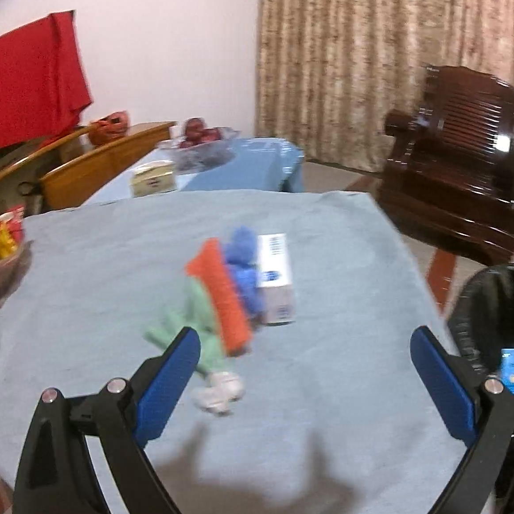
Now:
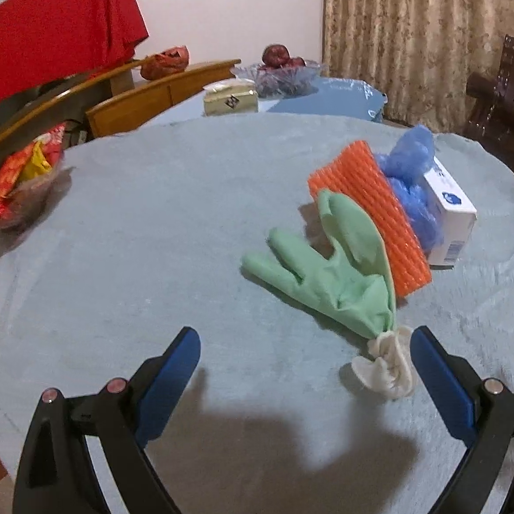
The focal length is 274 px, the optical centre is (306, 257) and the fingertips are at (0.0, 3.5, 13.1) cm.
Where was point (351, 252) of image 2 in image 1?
[202, 321]
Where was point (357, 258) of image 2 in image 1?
[204, 325]
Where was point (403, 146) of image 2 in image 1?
[238, 241]
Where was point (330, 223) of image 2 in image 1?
[191, 301]
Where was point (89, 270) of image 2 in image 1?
[53, 334]
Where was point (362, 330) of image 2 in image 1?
[207, 371]
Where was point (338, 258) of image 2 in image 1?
[196, 326]
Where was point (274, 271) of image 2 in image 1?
[161, 335]
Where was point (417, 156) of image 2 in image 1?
[245, 249]
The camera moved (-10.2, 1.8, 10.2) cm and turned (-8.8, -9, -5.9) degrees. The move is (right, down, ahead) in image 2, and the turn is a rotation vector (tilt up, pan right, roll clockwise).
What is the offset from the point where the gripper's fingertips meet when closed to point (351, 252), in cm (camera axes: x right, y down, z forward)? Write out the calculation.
In image 1: (202, 321)
Lens distortion: too large to triangulate
Estimated depth ≈ 18.7 cm
Right of the camera = (x - centre x) * depth / focal length = (351 - 306) * 18.7 / 274 = 3.1 cm
Down from the camera = (y - centre y) * depth / focal length = (252 - 257) * 18.7 / 274 = -0.3 cm
Offset = (right, down, depth) - fingertips = (3.1, -0.3, 18.7) - (0.0, 3.5, 13.1) = (3.1, -3.8, 5.6) cm
If I closed now, would that point be between the fingertips? no
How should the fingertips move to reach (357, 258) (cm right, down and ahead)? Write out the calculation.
In image 1: (204, 325)
Lens distortion: too large to triangulate
Estimated depth ≈ 18.4 cm
Right of the camera = (x - centre x) * depth / focal length = (357 - 306) * 18.4 / 274 = 3.4 cm
Down from the camera = (y - centre y) * depth / focal length = (258 - 257) * 18.4 / 274 = 0.1 cm
Offset = (right, down, depth) - fingertips = (3.4, 0.1, 18.4) - (0.0, 3.5, 13.1) = (3.4, -3.4, 5.3) cm
If I closed now, would that point be between the fingertips? no
